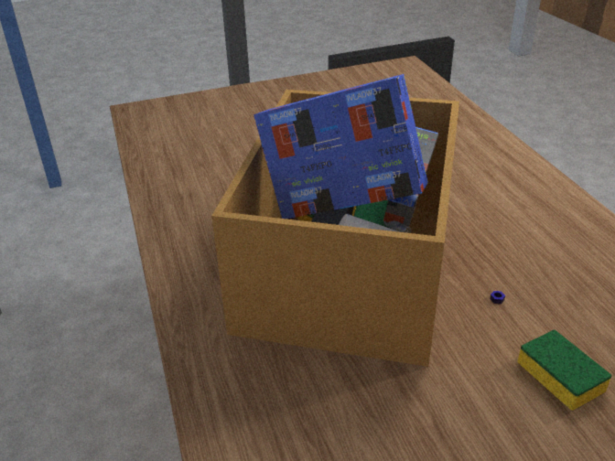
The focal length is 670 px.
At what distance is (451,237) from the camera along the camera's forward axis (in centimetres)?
118.9

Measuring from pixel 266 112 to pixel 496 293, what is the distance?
17.94 inches

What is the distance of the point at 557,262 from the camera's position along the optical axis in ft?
3.695

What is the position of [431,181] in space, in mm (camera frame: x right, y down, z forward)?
(225, -89, 1219)

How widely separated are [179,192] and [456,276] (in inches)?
22.38

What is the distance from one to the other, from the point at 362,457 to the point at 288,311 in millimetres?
225

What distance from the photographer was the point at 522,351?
93.2 centimetres

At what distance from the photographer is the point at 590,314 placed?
102.7 cm

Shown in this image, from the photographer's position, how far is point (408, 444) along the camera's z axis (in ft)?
2.765

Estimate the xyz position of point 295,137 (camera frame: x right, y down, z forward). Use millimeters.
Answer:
(-18, -133, 954)

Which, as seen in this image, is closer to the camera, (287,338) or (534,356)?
(534,356)

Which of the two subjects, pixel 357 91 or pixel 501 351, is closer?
pixel 357 91

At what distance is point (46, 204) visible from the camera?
2582 mm

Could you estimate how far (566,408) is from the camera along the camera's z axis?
0.886 meters

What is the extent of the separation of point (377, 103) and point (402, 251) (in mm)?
209

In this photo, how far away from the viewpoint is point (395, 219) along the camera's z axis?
1.001 meters

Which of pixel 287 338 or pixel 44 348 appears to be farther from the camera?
pixel 44 348

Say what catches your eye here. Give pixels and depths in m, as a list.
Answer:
- box (343, 148): 0.937 m
- sponge (564, 369): 0.896 m
